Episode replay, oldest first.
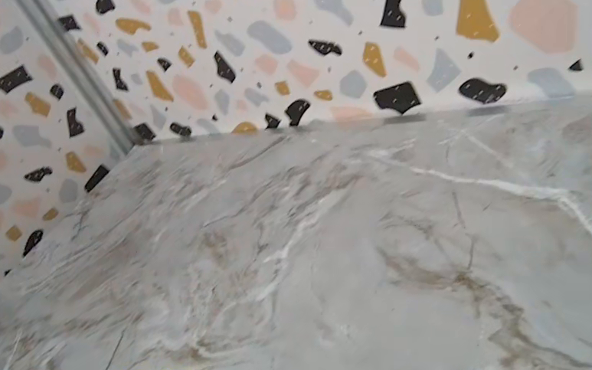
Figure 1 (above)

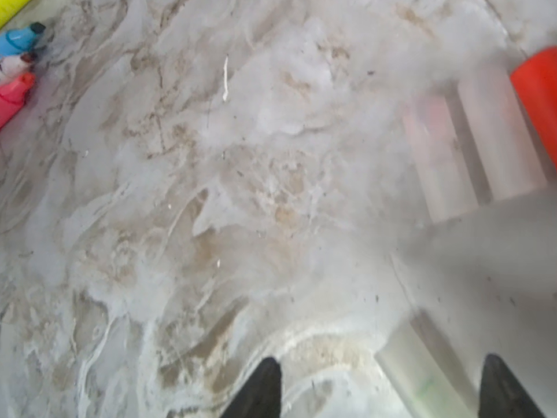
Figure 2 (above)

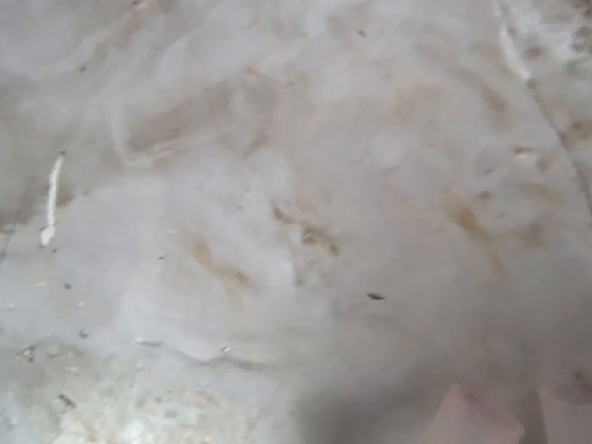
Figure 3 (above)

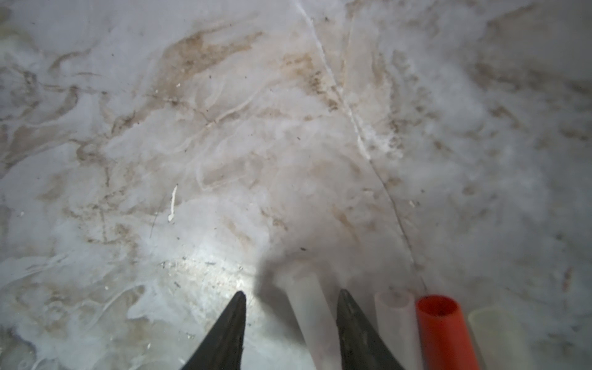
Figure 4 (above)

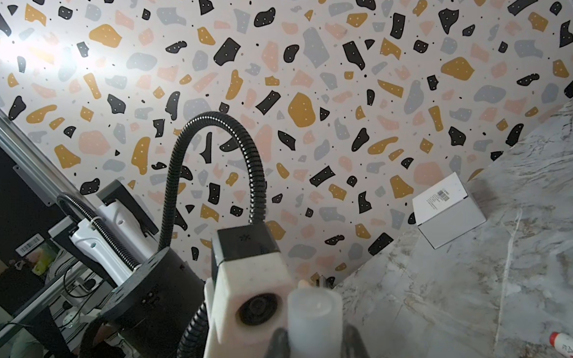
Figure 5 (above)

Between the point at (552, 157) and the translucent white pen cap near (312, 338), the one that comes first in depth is the translucent white pen cap near (312, 338).
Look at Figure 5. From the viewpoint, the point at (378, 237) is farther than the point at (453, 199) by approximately 22 centimetres.
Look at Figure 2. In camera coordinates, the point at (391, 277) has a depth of 13 centimetres.
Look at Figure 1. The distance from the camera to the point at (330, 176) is 55 centimetres.
